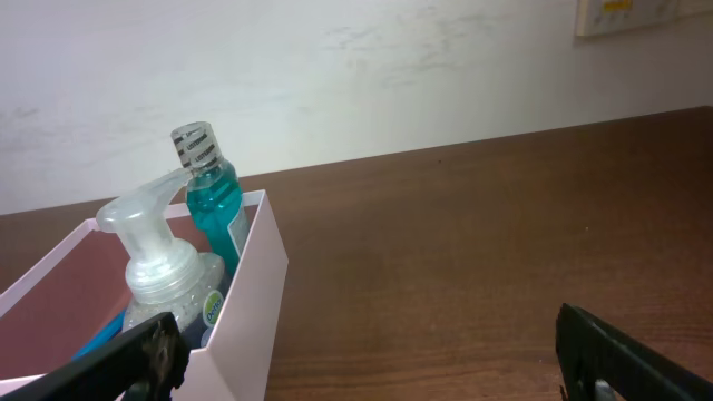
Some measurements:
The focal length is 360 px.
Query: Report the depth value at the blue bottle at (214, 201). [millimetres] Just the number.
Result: 288
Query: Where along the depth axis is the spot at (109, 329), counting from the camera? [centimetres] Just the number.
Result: 34.8
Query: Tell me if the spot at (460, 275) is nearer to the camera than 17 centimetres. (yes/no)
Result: No
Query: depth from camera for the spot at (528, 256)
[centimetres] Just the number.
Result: 35.2
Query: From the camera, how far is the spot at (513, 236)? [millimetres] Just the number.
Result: 382
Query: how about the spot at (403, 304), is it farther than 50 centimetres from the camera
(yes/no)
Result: No
